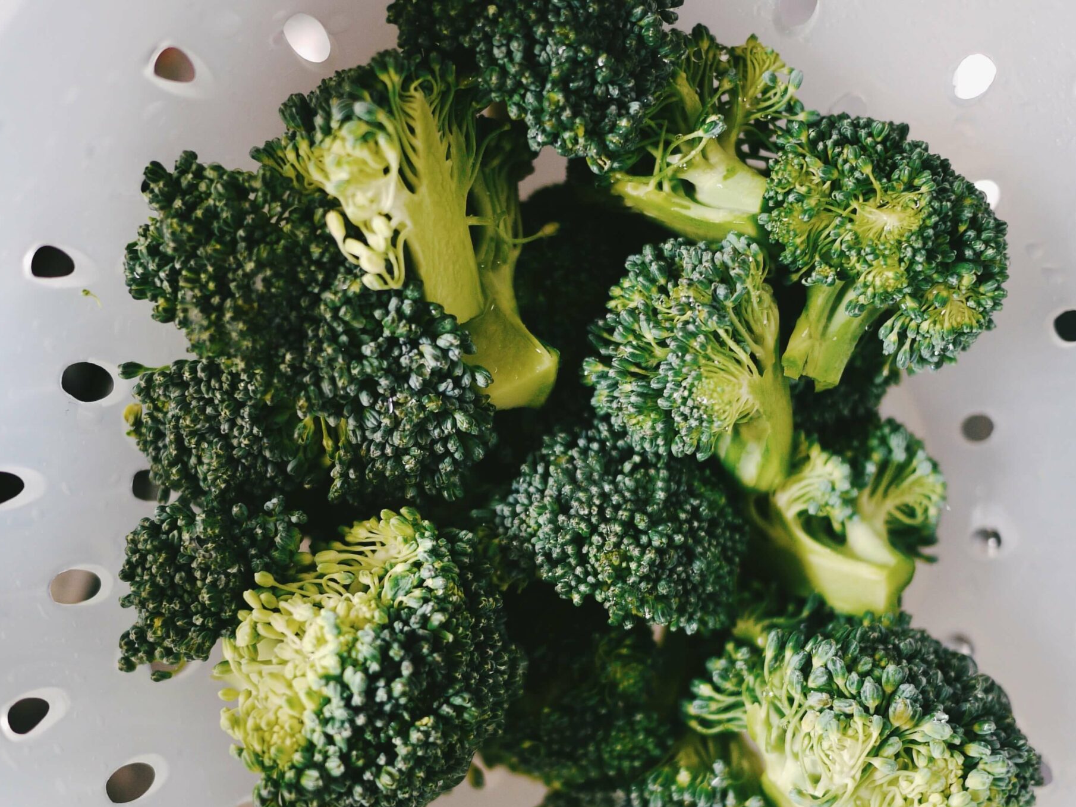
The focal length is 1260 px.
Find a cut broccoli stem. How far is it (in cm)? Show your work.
Pixel: (496, 279)
Endpoints: (490, 139), (513, 407)
Apparent size = √((513 - 490)² + (407 - 139)²) = 269 px
Actual size ≈ 4.1 cm
Distance = focal length · actual size / apparent size = 1260 · 4.1 / 269 = 19.2 cm
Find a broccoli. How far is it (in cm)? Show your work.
Pixel: (323, 410)
Endpoints: (132, 434), (475, 389)
Apparent size = √((475 - 132)² + (434 - 389)²) = 346 px
Actual size ≈ 5.0 cm
Distance = focal length · actual size / apparent size = 1260 · 5.0 / 346 = 18.2 cm
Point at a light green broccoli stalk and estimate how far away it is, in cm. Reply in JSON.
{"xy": [877, 746], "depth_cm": 18.7}
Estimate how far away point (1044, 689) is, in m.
0.224
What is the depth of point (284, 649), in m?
0.180
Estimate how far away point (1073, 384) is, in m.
0.215
